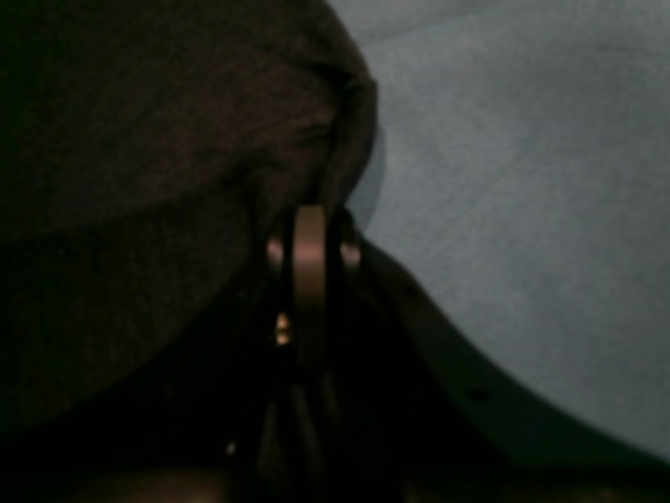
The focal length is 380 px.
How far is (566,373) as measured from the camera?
106 millimetres

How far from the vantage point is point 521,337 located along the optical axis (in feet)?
0.36

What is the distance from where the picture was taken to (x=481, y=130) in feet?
0.42

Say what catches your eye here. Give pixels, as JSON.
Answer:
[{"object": "dark fabric", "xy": [119, 140]}]

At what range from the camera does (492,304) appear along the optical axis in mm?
114
